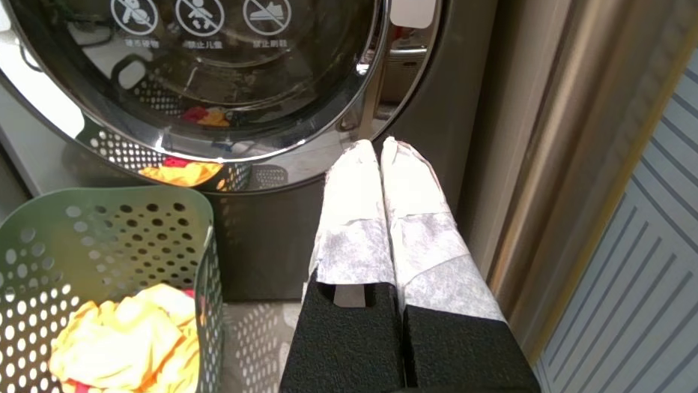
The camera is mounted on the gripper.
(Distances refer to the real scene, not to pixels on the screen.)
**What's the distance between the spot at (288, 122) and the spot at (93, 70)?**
approx 23.4cm

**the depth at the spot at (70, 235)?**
Approximately 65.9cm.

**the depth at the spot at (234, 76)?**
Approximately 55.1cm.

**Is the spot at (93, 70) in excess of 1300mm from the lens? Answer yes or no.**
No

